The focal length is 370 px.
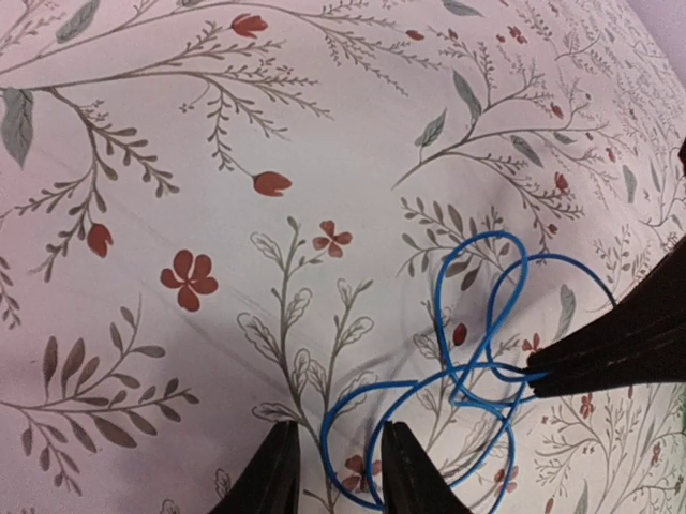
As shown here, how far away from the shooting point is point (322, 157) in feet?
0.400

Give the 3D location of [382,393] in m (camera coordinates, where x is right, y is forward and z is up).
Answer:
(0.013, 0.108, -0.044)

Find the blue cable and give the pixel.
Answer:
(436,311)

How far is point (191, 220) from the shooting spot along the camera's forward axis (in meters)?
0.104

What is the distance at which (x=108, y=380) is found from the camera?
3.34 inches

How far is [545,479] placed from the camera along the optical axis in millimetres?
118

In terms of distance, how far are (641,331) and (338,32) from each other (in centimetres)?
15.5

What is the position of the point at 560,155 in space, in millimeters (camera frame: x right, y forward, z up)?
(118, 167, 52)

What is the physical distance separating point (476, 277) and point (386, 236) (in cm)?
3.9

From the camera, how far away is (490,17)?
0.185m

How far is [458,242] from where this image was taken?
0.429ft

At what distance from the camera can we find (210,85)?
0.116 m

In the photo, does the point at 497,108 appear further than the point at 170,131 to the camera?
Yes

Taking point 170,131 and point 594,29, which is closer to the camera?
point 170,131

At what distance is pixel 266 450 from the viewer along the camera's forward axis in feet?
0.248

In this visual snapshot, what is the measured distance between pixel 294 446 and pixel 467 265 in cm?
8.7

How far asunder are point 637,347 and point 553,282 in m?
0.081

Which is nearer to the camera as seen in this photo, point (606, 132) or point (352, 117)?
point (352, 117)
